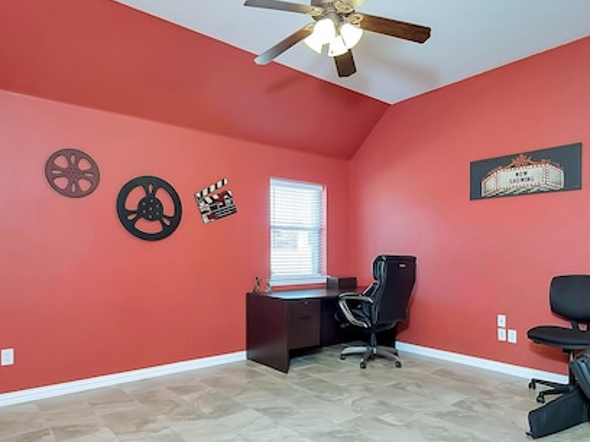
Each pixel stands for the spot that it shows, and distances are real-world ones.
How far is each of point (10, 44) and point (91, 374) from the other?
2562 millimetres

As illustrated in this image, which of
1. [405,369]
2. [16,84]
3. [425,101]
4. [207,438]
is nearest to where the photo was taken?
[207,438]

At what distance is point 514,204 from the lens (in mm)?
3862

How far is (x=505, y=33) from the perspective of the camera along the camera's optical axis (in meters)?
3.40

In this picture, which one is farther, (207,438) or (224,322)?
(224,322)

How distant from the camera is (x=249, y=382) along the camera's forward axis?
356cm

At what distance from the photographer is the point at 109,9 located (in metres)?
2.95

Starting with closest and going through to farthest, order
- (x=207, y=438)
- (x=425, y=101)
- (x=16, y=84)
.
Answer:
(x=207, y=438)
(x=16, y=84)
(x=425, y=101)

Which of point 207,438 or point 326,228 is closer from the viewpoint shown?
point 207,438

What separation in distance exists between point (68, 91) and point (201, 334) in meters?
2.42

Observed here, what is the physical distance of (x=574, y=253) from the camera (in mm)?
3449

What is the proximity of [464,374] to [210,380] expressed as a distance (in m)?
2.33

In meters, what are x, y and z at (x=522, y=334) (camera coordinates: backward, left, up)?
(-3.69, -2.08, -1.04)

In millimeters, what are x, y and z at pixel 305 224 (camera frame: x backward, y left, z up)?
(-5090, -134, -58)

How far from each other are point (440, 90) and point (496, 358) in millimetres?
2801

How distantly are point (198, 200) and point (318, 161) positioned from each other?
1700mm

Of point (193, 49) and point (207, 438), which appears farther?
point (193, 49)

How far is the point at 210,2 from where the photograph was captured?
294 cm

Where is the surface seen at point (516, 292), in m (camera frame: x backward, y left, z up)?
(-3.78, -2.06, -0.67)

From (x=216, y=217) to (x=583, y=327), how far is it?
3.45m

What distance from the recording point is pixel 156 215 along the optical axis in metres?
3.83

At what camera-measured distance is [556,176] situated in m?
3.60

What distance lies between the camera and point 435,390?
10.8 ft
